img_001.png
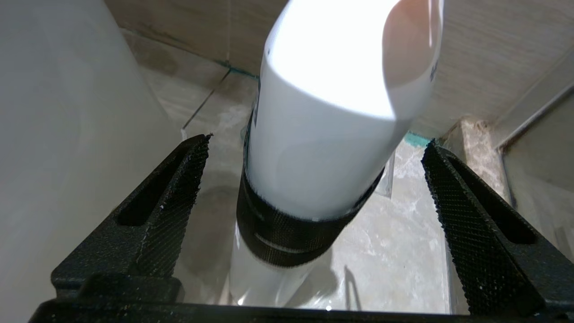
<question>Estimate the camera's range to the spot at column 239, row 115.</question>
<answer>0.420m</answer>
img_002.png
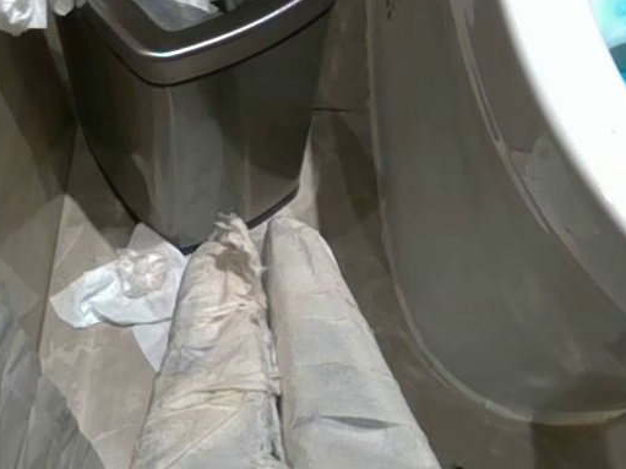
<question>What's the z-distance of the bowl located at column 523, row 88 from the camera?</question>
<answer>0.378m</answer>
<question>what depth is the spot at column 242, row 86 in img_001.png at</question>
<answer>0.458m</answer>
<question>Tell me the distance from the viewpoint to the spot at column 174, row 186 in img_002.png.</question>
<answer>0.659m</answer>
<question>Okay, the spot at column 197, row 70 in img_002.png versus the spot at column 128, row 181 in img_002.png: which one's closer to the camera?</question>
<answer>the spot at column 197, row 70 in img_002.png</answer>
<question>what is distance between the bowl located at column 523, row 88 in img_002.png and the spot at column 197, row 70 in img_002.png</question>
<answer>0.225m</answer>
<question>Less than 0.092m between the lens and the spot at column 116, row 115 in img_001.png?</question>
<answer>no</answer>
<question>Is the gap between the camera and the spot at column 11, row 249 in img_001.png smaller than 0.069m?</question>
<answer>no</answer>
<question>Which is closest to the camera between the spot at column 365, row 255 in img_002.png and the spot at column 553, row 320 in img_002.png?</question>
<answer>the spot at column 553, row 320 in img_002.png</answer>
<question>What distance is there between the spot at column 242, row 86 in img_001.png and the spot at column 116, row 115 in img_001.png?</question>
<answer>0.256m</answer>
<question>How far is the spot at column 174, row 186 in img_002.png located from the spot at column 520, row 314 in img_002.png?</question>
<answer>0.289m</answer>
